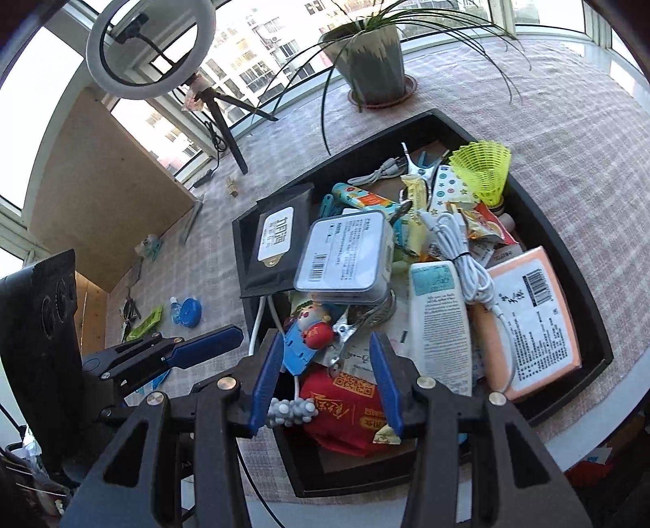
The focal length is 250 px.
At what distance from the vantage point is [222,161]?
50.9 centimetres

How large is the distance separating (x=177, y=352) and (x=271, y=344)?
8.7 centimetres

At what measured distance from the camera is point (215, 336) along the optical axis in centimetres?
15.8

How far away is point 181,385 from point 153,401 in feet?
1.190

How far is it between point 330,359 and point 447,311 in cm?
10.7

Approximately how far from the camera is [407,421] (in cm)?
6.3

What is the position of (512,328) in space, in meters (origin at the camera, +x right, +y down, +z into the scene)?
(0.143, 0.044, 0.149)

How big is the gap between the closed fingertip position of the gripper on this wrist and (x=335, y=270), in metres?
0.062

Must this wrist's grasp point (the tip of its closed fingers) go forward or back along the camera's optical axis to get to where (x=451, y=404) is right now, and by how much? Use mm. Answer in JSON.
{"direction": "back", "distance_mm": 66}

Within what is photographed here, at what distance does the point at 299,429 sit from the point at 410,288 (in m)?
0.174

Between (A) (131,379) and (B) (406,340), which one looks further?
(B) (406,340)

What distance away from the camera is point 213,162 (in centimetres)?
52.9

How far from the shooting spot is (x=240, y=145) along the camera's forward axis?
1.637ft

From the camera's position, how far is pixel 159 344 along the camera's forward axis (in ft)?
0.467

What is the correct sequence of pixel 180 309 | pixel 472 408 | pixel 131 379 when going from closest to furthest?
pixel 472 408 < pixel 131 379 < pixel 180 309

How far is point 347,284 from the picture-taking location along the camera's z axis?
0.549 feet

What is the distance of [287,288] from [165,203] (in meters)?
0.436

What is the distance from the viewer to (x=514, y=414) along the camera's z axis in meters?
0.053

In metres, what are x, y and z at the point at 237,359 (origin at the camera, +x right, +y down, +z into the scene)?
(-0.118, 0.118, 0.305)

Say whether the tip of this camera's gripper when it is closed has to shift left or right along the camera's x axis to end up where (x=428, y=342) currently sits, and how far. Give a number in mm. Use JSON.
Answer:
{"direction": "right", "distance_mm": 69}

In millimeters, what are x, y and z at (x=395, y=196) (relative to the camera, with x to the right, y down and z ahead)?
(83, -89, 282)

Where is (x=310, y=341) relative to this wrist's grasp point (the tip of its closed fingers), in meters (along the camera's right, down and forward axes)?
(-0.012, 0.016, 0.051)

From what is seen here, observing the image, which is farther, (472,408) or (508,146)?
(508,146)

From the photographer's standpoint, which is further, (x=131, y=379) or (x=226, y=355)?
(x=226, y=355)

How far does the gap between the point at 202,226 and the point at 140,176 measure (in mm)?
197

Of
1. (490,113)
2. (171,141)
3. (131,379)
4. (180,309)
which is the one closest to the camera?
(131,379)

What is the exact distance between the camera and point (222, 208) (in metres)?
0.432
